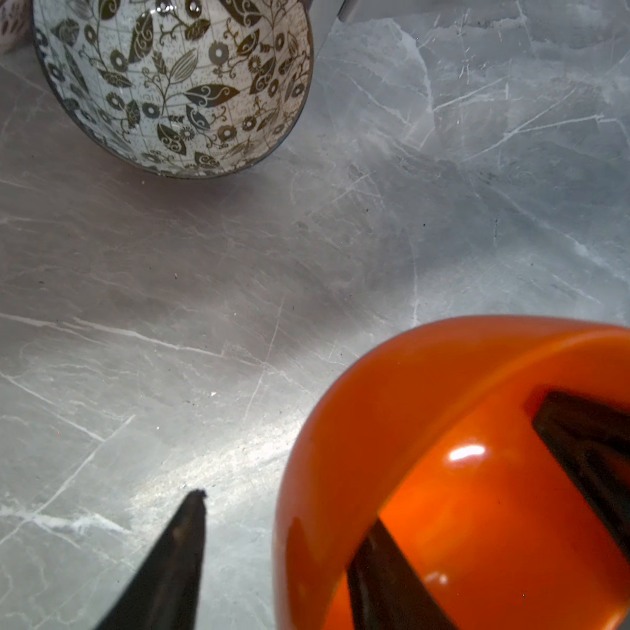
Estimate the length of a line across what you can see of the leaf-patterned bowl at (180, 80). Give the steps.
Real span ≈ 10.8 cm
Edge pixels: (52, 89), (308, 89)
Span in pixels = 308 - 52 = 256 px
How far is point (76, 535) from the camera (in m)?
0.196
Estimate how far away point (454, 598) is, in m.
0.134
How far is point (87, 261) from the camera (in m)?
0.195
